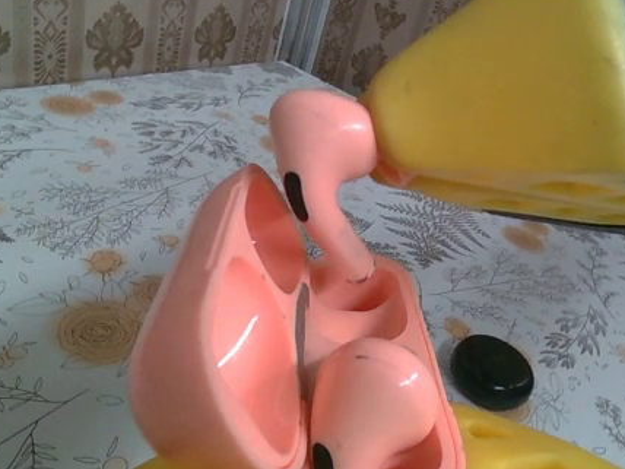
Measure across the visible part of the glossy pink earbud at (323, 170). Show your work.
Real span: about 2.4 cm
Edge pixels: (323, 91), (323, 250)
Span in the image = 250 - 91 = 159 px
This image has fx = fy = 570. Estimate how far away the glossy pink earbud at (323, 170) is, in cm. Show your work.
Distance from the camera = focal length * real span / span in the image = 570 * 2.4 / 159 = 8.6 cm
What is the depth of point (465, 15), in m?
0.078
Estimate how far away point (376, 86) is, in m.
0.085
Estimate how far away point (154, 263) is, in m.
0.337
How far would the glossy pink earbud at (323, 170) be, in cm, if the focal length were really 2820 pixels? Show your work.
Distance from the camera = focal length * real span / span in the image = 2820 * 2.4 / 159 = 42.6 cm
